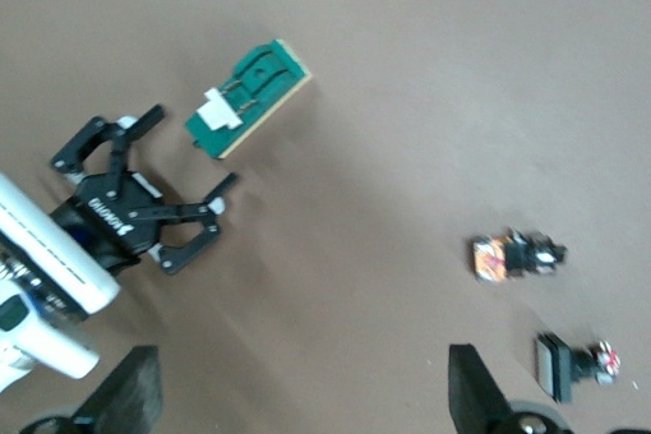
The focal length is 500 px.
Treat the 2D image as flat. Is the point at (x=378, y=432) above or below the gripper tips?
below
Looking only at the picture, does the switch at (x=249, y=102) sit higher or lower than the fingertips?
higher
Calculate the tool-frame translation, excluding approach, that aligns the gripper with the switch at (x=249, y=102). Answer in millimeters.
left by 63; up by 96
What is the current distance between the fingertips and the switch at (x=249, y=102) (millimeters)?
315
